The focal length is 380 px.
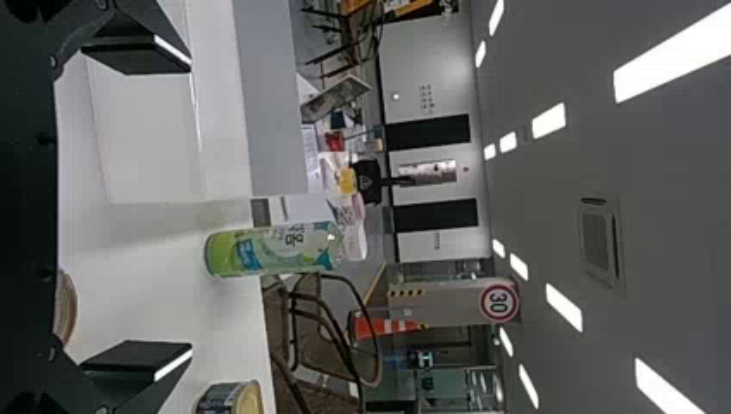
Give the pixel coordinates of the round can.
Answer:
[66,307]

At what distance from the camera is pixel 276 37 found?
0.54m
